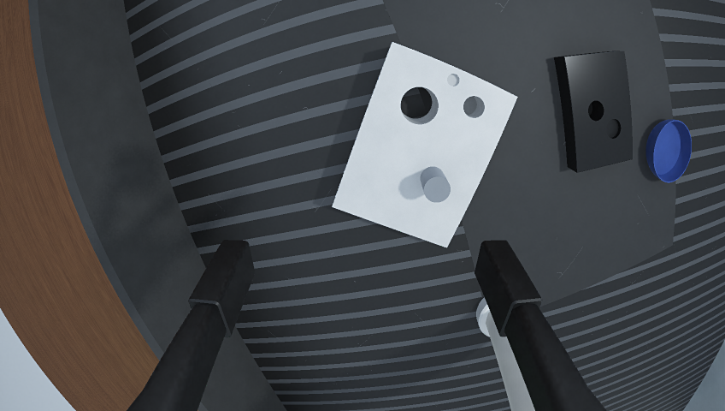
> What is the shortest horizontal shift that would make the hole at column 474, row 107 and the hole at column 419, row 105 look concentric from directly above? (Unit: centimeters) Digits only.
5.4
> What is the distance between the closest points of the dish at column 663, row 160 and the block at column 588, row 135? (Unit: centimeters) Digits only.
4.0
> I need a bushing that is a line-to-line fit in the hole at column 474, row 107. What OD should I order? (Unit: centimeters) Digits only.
2.2
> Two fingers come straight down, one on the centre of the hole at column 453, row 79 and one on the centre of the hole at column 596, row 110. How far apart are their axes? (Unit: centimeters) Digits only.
18.3
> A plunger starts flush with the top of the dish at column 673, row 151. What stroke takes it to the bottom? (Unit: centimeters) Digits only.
2.0
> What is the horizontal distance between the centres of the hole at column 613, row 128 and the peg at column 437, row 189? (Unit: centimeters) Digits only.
23.9
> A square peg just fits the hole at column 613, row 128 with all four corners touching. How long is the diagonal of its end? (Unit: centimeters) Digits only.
2.4
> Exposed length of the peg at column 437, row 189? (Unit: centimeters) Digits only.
3.6
